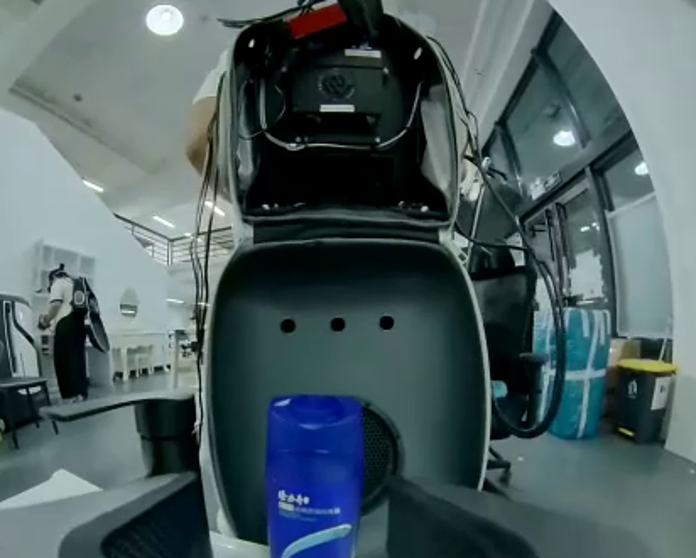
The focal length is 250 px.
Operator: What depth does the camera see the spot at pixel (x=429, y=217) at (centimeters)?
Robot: 33
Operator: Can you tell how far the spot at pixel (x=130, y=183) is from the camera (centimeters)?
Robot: 550
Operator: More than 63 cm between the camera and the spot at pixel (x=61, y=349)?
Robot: Yes.
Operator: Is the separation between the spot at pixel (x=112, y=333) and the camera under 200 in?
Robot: Yes.
